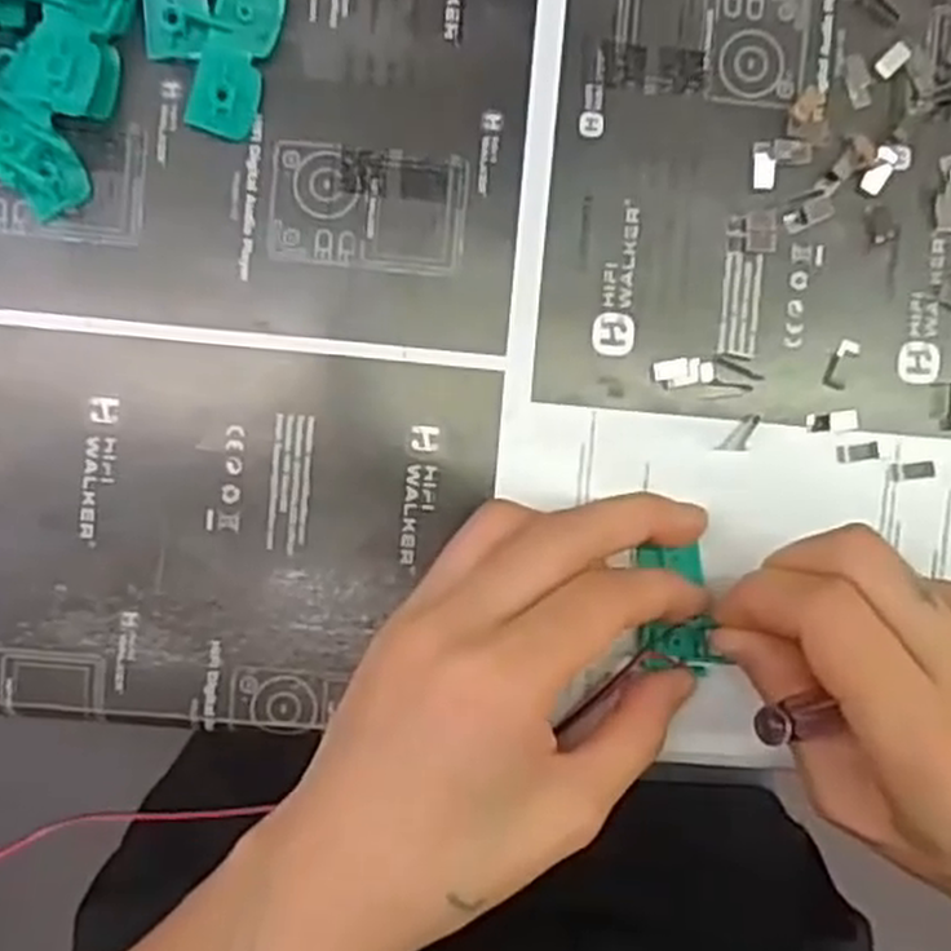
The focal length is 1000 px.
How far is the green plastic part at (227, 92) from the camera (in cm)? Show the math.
Edge pixels: (238, 49), (214, 137)
Actual span ≈ 2.5 cm
Span in pixels = √((238 - 214)² + (137 - 49)²) = 91 px
Distance from the camera = focal length × actual span / span in pixels = 1000 × 2.5 / 91 = 27.5 cm
